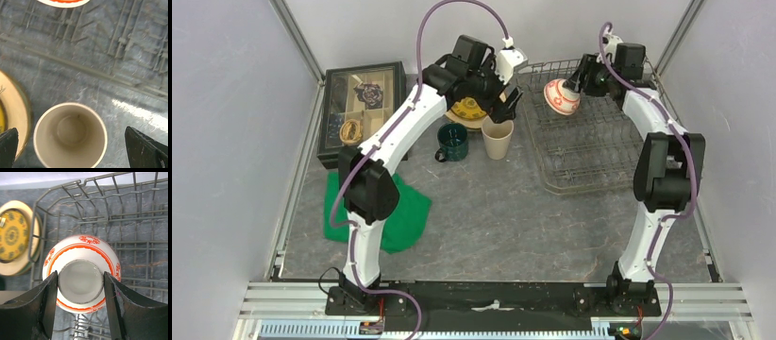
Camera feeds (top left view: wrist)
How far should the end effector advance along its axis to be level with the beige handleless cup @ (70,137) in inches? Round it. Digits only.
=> 4
